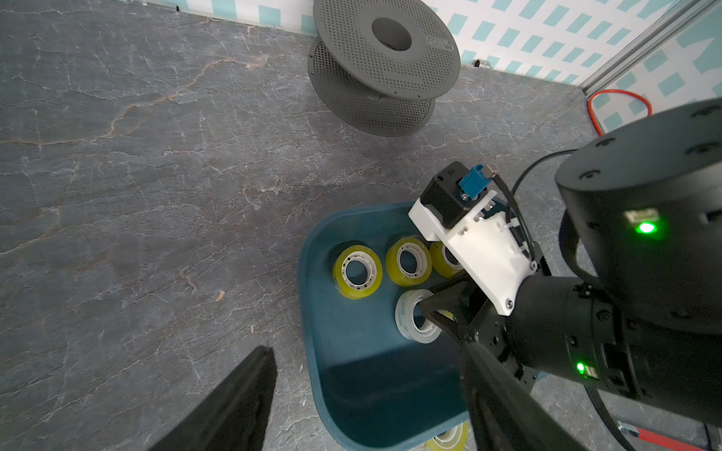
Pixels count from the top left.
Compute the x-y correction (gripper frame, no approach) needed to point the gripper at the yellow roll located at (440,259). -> right by 86 mm / down by 80 mm
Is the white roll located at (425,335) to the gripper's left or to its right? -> right
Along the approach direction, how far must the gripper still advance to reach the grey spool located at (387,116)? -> approx. 315 mm
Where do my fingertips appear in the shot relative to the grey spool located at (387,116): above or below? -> below
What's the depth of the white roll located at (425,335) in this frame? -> approx. 247 mm
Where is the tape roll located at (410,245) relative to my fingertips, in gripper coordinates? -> right by 51 mm / down by 63 mm / forward by 174 mm
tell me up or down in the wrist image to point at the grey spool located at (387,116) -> up
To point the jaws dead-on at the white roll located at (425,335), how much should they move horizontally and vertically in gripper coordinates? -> right by 60 mm / down by 120 mm
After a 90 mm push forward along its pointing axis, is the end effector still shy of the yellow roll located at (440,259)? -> yes
